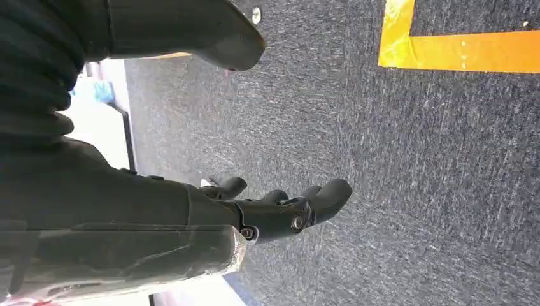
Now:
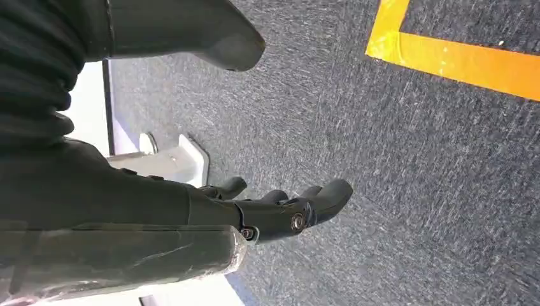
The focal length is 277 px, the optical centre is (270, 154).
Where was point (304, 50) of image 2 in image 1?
[315, 74]
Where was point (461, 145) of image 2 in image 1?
[506, 139]
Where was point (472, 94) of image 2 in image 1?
[505, 82]
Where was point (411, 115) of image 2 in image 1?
[440, 117]
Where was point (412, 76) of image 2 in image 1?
[433, 76]
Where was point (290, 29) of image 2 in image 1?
[297, 58]
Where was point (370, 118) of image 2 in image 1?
[395, 128]
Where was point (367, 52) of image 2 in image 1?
[380, 63]
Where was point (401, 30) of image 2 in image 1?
[411, 34]
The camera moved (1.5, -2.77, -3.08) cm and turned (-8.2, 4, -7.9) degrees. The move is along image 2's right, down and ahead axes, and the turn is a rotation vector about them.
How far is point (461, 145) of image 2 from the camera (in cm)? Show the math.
In image 1: (506, 139)
Lens distortion: small
With the camera's turn undone = (506, 139) rotated by (8.2, -4, 7.9) degrees = (479, 131)
Disparity in x = 479 - 461 = 18 px
Pixels from centre = 479 - 270 = 209 px
Depth = (focal length * move right - pixels from centre * move ahead) / disparity = (277 * 1.5 - 209 * (-3.08)) / 18 = (415.5 - (-643.72)) / 18 = 1059.22 / 18 = 58.8 cm
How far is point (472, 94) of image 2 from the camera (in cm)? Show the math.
In image 1: (505, 82)
Lens distortion: small
With the camera's turn undone = (505, 82) rotated by (8.2, -4, 7.9) degrees = (492, 75)
Disparity in x = 492 - 472 = 20 px
Pixels from centre = 492 - 270 = 222 px
Depth = (focal length * move right - pixels from centre * move ahead) / disparity = (277 * 1.5 - 222 * (-3.08)) / 20 = (415.5 - (-683.76)) / 20 = 1099.26 / 20 = 55.0 cm
